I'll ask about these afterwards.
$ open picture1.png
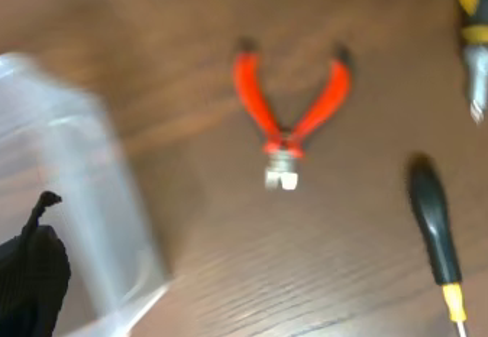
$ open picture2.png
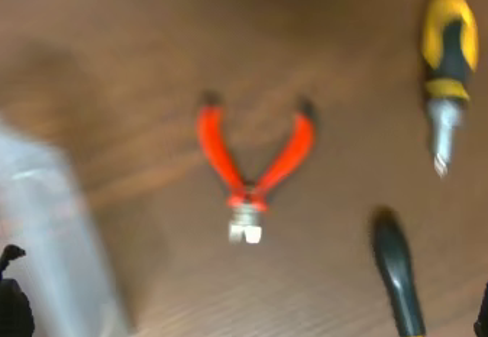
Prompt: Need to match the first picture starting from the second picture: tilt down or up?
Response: down

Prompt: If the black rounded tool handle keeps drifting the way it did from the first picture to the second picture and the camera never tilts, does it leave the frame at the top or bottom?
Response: bottom

